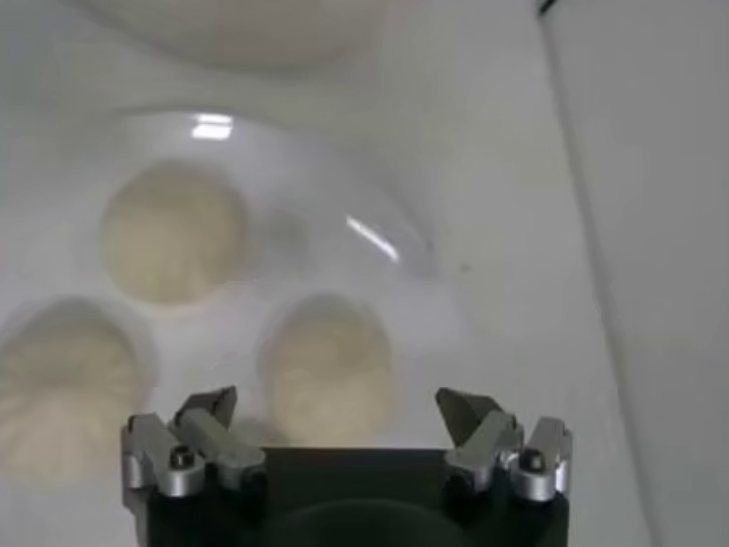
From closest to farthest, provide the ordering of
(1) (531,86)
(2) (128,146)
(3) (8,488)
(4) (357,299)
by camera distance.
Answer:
(3) (8,488) < (2) (128,146) < (4) (357,299) < (1) (531,86)

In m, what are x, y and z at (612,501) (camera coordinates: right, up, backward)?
(0.162, -0.150, -0.366)

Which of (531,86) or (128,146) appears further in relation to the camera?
(531,86)

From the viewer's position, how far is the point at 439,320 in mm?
353

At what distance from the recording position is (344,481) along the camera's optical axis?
153 millimetres

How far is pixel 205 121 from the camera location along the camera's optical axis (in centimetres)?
31.4

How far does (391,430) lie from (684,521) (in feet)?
0.732

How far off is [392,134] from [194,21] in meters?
0.153

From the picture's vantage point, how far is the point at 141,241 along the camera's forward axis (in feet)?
0.974

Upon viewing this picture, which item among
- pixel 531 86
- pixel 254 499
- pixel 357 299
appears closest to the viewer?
pixel 254 499

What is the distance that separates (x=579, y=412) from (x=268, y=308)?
8.76 inches

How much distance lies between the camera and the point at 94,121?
1.010ft

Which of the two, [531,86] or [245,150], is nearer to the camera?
[245,150]

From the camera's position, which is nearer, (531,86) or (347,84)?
(347,84)

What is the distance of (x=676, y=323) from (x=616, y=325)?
0.038 metres

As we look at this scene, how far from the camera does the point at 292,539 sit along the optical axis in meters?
0.127

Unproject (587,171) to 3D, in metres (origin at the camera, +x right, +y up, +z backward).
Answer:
(0.171, 0.078, -0.431)

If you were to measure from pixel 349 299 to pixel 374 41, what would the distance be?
7.61 inches

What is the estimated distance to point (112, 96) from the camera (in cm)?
31.5

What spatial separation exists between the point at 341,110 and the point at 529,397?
230 mm

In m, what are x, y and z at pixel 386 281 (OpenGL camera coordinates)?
(0.013, -0.005, -0.346)

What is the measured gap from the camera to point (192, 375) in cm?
29.3

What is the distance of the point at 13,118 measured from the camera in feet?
0.959
